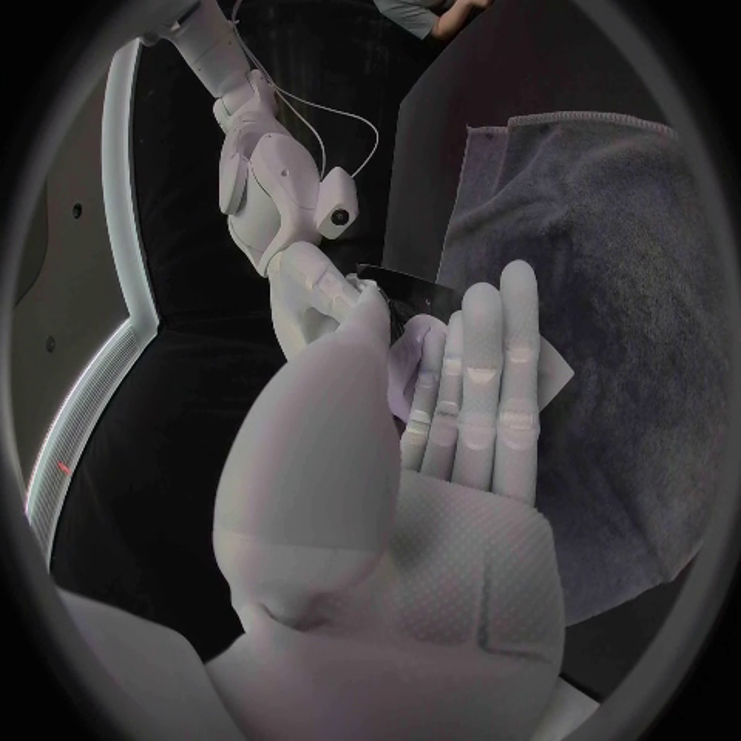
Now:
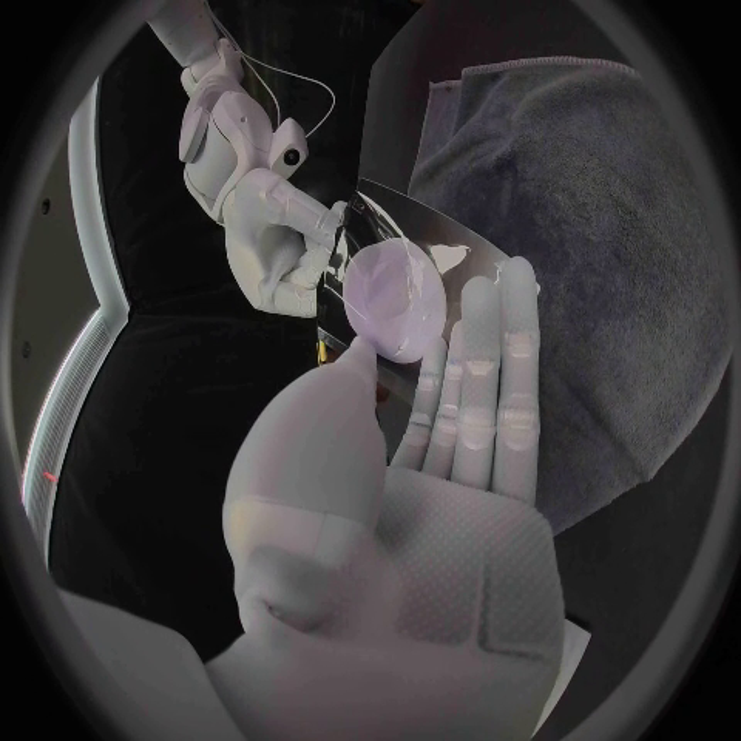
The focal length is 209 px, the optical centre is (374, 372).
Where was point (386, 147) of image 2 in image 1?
[419, 190]
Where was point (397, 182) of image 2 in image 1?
[431, 231]
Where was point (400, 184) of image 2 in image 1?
[435, 232]
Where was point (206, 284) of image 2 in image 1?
[235, 310]
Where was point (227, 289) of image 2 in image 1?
[256, 316]
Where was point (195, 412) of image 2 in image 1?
[218, 436]
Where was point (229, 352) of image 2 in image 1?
[255, 380]
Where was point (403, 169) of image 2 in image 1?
[438, 216]
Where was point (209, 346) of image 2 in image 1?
[235, 372]
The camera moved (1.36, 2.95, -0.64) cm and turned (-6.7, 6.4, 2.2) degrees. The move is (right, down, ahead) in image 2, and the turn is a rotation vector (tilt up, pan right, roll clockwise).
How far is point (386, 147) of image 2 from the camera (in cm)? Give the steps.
Same point in image 1: (419, 190)
Lens distortion: too large to triangulate
Depth by eye: about 31.0 cm
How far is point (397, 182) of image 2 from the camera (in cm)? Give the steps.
Same point in image 1: (431, 231)
Lens distortion: too large to triangulate
Depth by eye: about 28.4 cm
